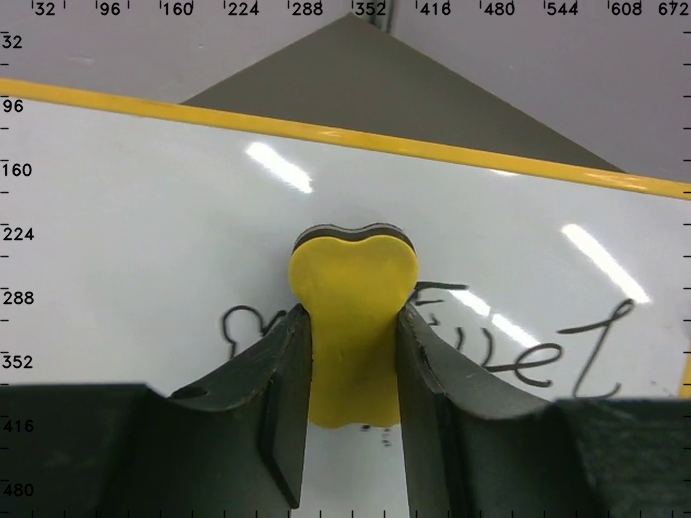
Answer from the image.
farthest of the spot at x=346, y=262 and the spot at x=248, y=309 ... the spot at x=248, y=309
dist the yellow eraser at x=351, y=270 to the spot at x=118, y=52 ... 29.3 centimeters
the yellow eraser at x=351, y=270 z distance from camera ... 12.6 centimeters
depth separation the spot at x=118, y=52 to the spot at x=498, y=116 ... 10.1 centimeters
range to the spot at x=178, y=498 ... 4.9 centimeters
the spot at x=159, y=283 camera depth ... 15.4 centimeters
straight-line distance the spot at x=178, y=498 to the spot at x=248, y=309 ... 11.1 centimeters
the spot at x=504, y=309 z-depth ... 16.4 centimeters
